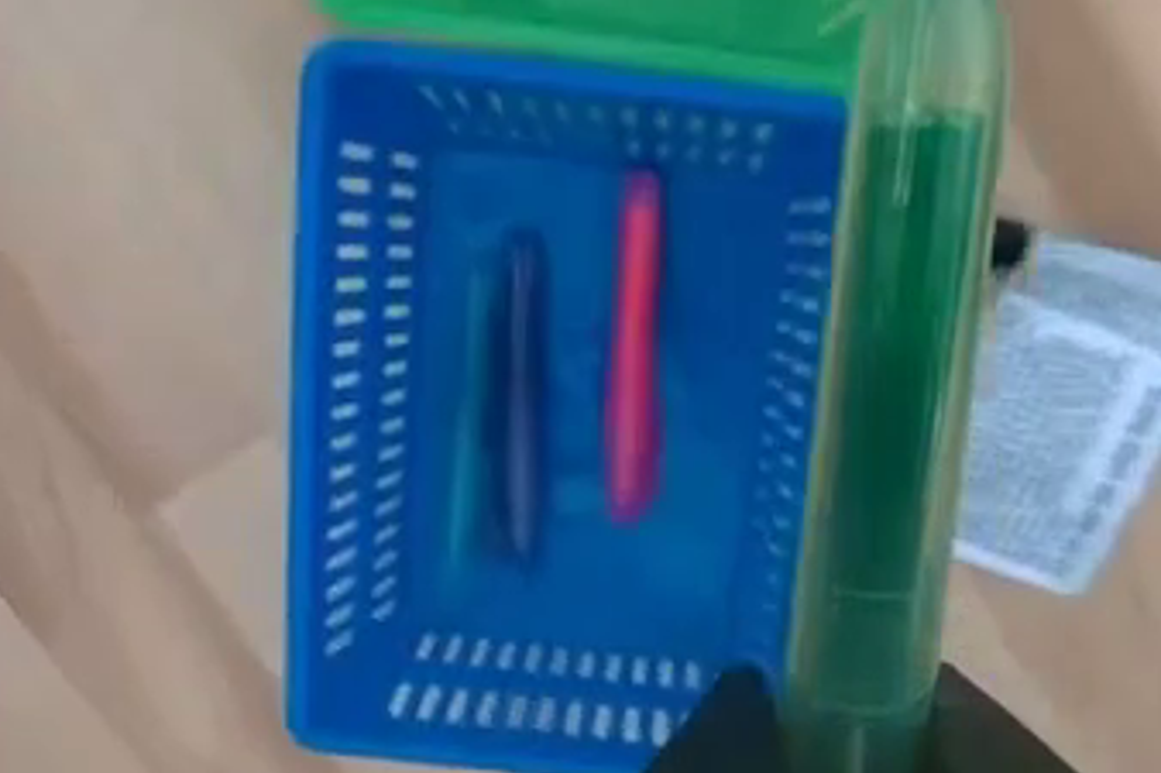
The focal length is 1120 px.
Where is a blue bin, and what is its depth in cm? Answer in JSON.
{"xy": [472, 661], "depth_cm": 29.1}
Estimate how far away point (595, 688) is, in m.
0.286
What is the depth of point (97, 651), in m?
0.312
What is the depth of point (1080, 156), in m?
0.277
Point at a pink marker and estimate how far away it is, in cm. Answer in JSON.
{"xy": [633, 379], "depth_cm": 28.2}
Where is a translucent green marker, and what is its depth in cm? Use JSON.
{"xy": [939, 56], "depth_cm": 6.8}
